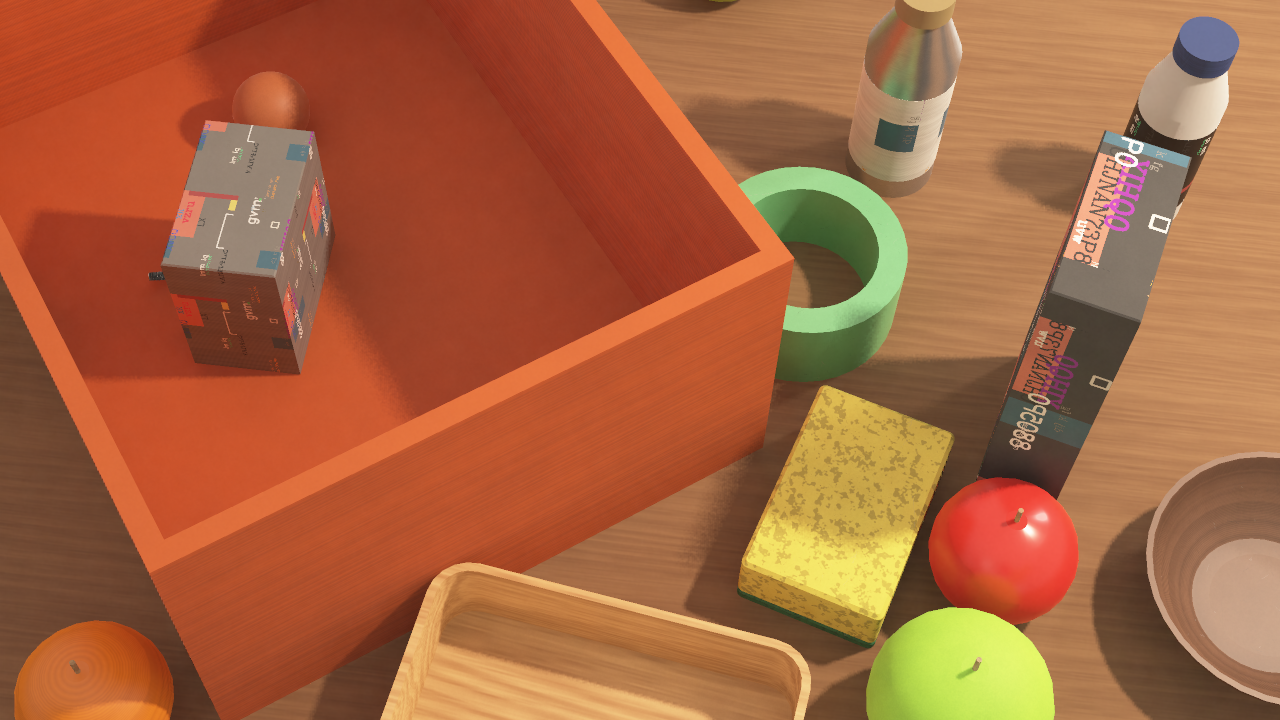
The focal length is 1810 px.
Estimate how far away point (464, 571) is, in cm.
83.9
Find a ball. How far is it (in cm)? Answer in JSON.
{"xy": [271, 102], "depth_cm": 99.0}
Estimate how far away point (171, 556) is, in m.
0.71
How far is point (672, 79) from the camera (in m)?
1.06
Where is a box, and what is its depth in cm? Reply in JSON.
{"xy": [250, 247], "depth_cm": 87.7}
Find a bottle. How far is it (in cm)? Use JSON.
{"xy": [904, 97], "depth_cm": 94.6}
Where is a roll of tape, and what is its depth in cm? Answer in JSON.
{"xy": [849, 235], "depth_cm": 97.7}
